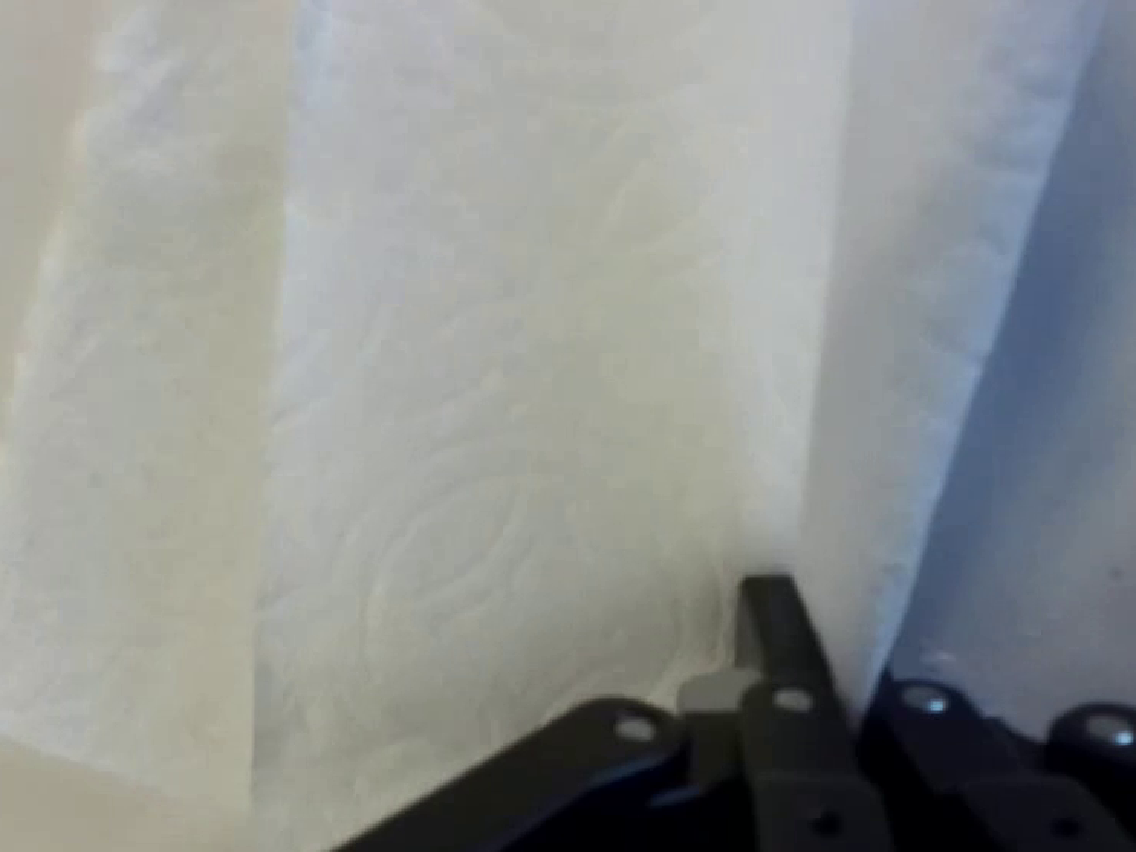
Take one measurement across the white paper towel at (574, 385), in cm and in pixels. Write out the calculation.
Physical span ≈ 13.3 cm
Edge pixels: (56, 243), (936, 485)
Apparent span = √((936 - 56)² + (485 - 243)²) = 913 px
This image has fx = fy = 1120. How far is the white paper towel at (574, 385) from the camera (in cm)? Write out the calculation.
Distance = focal length × physical span / apparent span = 1120 × 13.3 / 913 = 16.3 cm
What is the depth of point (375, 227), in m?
0.164
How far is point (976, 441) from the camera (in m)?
0.161
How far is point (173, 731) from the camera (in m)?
0.191
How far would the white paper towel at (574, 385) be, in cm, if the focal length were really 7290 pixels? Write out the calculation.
Distance = focal length × physical span / apparent span = 7290 × 13.3 / 913 = 106.2 cm
